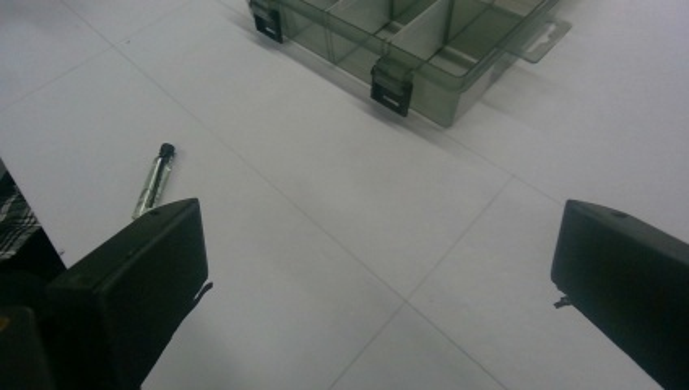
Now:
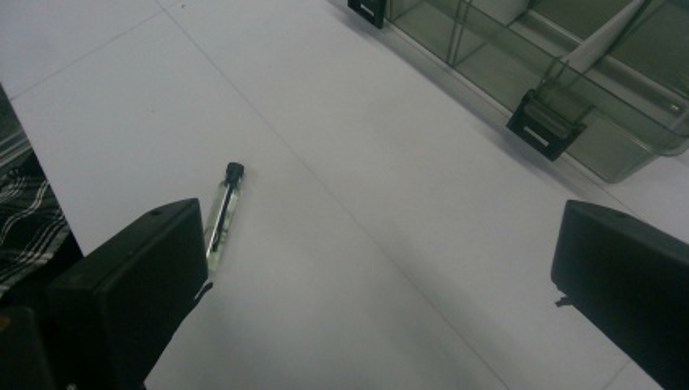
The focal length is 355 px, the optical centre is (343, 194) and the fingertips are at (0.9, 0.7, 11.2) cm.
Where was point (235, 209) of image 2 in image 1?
[168, 177]
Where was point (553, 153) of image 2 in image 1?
[403, 110]
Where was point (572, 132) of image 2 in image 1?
[404, 89]
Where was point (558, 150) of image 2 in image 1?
[404, 107]
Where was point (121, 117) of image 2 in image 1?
[77, 125]
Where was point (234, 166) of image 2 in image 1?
[166, 146]
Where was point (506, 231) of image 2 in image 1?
[373, 169]
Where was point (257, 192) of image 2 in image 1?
[186, 166]
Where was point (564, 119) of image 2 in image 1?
[396, 80]
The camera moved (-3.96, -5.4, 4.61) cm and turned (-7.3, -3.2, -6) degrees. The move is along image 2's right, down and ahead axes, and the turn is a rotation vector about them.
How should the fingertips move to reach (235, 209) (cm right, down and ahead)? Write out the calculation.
Match in image 1: (168, 177)
Lens distortion: small
Without the rotation = (168, 177) rotated by (7.3, 3.2, 6) degrees = (194, 115)
Disparity in y = 115 - 209 = -94 px
Pixels from centre = 115 - 194 = -79 px
Depth = (focal length * move down - pixels from centre * move ahead) / disparity = (355 * (-5.4) - (-79) * 4.61) / (-94) = (-1917 - (-364.19)) / (-94) = -1552.81 / (-94) = 16.5 cm
Right of the camera = (x - centre x) * depth / focal length = (235 - 343) * 16.5 / 355 = -5.0 cm
Down from the camera = (y - centre y) * depth / focal length = (209 - 194) * 16.5 / 355 = 0.7 cm
Offset = (right, down, depth) - fingertips = (-5.0, 0.7, 16.5) - (0.9, 0.7, 11.2) = (-5.9, 0.0, 5.3) cm
Between the fingers? no
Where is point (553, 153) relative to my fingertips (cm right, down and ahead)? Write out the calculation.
Match in image 1: (403, 110)
Lens distortion: small
Without the rotation = (403, 110) rotated by (7.3, 3.2, 6) degrees = (438, 67)
Disparity in x = 438 - 553 = -115 px
Pixels from centre = 438 - 343 = 95 px
Depth = (focal length * move right - pixels from centre * move ahead) / disparity = (355 * (-3.96) - 95 * 4.61) / (-115) = (-1405.8 - 437.95) / (-115) = -1843.75 / (-115) = 16.0 cm
Right of the camera = (x - centre x) * depth / focal length = (553 - 343) * 16.0 / 355 = 9.5 cm
Down from the camera = (y - centre y) * depth / focal length = (153 - 194) * 16.0 / 355 = -1.8 cm
Offset = (right, down, depth) - fingertips = (9.5, -1.8, 16.0) - (0.9, 0.7, 11.2) = (8.6, -2.5, 4.8) cm
Between the fingers? no
